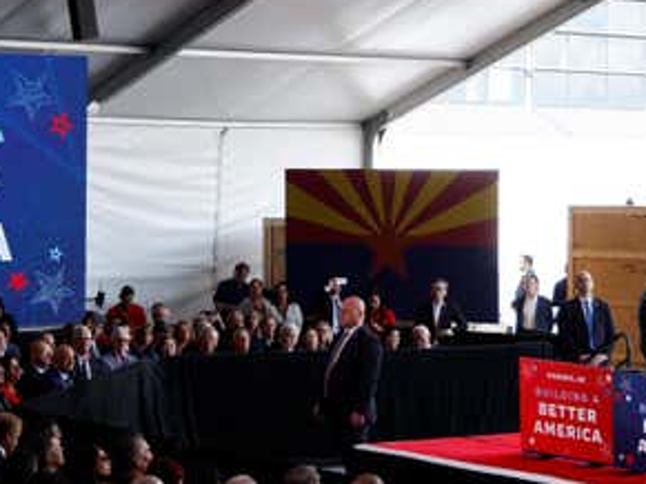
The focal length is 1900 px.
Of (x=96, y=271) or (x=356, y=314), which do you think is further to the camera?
(x=96, y=271)

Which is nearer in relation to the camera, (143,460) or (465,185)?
(143,460)

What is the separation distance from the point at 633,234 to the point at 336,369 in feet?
30.7

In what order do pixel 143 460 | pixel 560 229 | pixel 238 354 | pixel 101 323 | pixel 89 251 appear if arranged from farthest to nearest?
pixel 560 229, pixel 89 251, pixel 101 323, pixel 238 354, pixel 143 460

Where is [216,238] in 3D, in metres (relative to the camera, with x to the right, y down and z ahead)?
(-1.38, -0.04, 24.76)

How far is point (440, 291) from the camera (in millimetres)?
20405

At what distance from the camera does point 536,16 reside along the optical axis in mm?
22933

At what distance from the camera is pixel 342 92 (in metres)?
24.4

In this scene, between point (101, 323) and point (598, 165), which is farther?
point (598, 165)

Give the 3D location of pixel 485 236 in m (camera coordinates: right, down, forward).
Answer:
(1.83, -0.06, 21.51)

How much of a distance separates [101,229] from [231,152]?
2103 millimetres

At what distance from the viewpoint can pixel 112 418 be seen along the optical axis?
1416 centimetres

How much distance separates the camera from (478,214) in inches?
849

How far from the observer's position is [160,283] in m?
24.3

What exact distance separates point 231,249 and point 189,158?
1.36 m

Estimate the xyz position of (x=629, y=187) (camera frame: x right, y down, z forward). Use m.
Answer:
(4.58, -0.81, 28.41)

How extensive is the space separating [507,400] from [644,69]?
1645cm

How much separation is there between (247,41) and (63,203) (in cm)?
498

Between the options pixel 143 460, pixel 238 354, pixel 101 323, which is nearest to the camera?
pixel 143 460

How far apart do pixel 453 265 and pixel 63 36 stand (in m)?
5.14

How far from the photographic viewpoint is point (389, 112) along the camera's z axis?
25276 millimetres

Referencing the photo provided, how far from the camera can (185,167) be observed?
80.1 feet

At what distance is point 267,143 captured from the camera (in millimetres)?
24932
